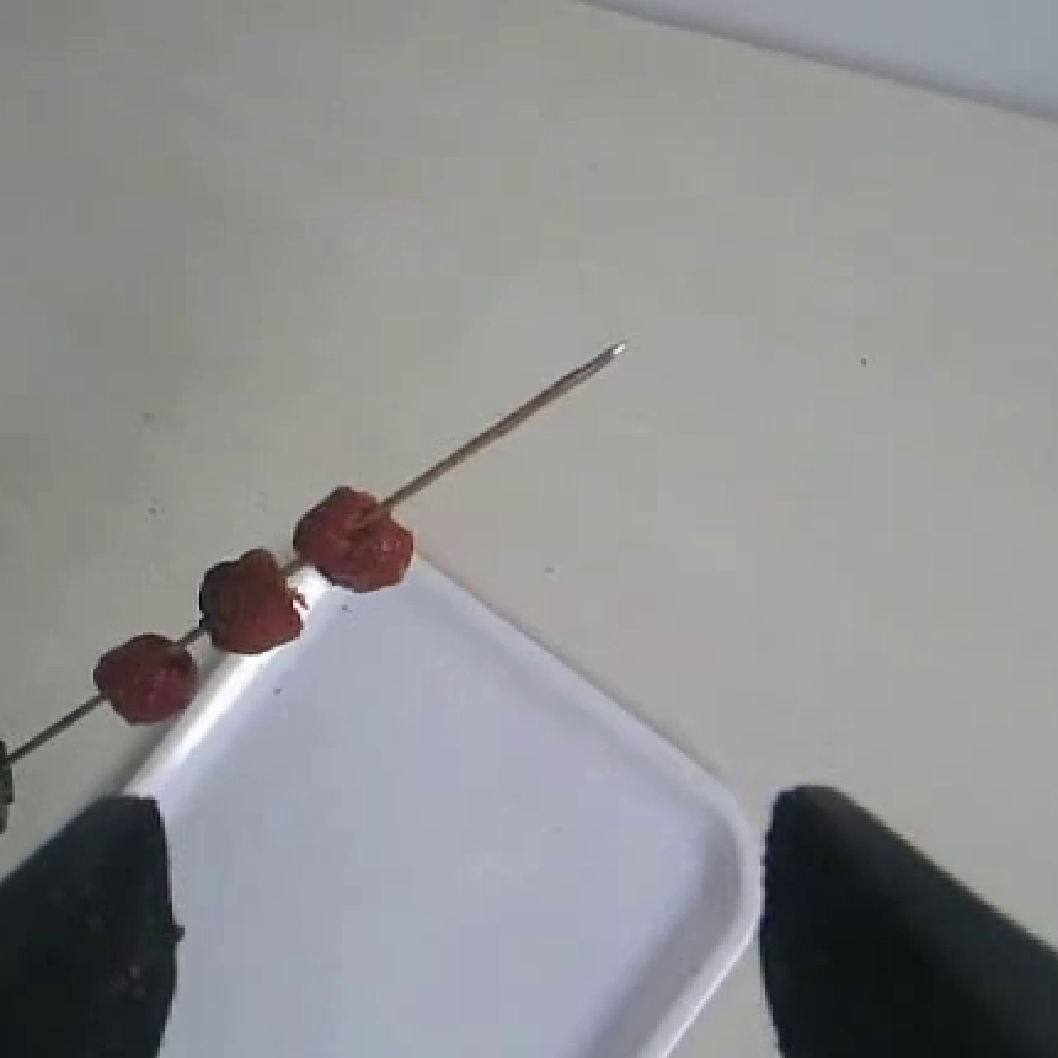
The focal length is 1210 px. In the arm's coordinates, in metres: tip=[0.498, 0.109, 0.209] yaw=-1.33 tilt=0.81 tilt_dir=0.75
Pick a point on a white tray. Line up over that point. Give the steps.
White tray: at (468, 896)
Where the gripper would land: (855, 936)
Offset right in the image ≈ -0.113 m
Offset up in the image ≈ 0.010 m
Image right, in the arm's axes = (cos(yaw), sin(yaw)) = (cos(-1.33), sin(-1.33)) = (0.238, -0.971)
Image up, in the arm's axes = (-sin(yaw), cos(yaw)) = (0.971, 0.238)
Move = offset right * image right + offset up * image up = -0.113 * (0.238, -0.971) + 0.010 * (0.971, 0.238) = (-0.017, 0.112) m
Target = tip + move = (0.498, 0.109) + (-0.017, 0.112) = (0.481, 0.221) m
Distance to move = sqrt((-0.017)^2 + 0.112^2) = 0.113 m
Lined up before moving (within 0.02 m)? 0.113 >= 0.02, so no
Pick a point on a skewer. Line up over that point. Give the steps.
Skewer: at (599, 362)
Where the gripper would land: (855, 936)
Offset right in the image ≈ -0.069 m
Offset up in the image ≈ 0.190 m
Image right, in the arm's axes = (cos(yaw), sin(yaw)) = (cos(-1.33), sin(-1.33)) = (0.238, -0.971)
Image up, in the arm's axes = (-sin(yaw), cos(yaw)) = (0.971, 0.238)
Move = offset right * image right + offset up * image up = -0.069 * (0.238, -0.971) + 0.190 * (0.971, 0.238) = (0.168, 0.112) m
Target = tip + move = (0.498, 0.109) + (0.168, 0.112) = (0.666, 0.221) m
Distance to move = sqrt(0.168^2 + 0.112^2) = 0.202 m
Lined up before moving (within 0.02 m)? 0.202 >= 0.02, so no
